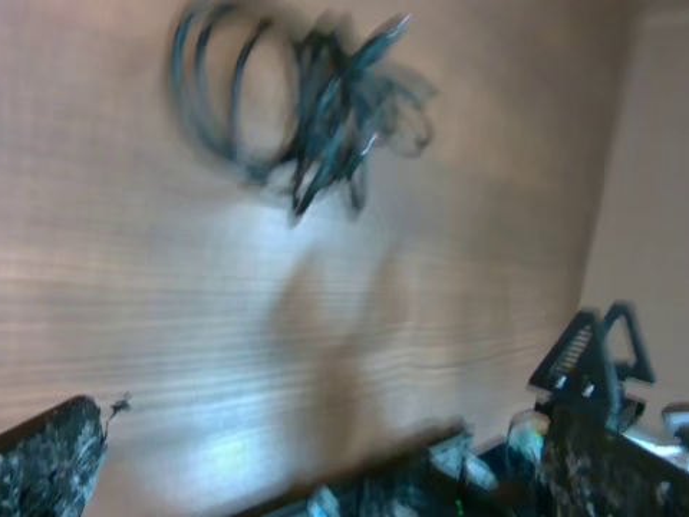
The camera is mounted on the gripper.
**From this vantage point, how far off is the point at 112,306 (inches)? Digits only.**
11.4

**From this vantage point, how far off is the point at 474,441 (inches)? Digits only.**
27.8

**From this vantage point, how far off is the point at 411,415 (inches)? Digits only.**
22.3

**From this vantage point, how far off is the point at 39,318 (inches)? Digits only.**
10.2

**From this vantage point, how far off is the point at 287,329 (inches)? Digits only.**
15.6

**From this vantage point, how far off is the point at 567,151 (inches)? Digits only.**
29.5

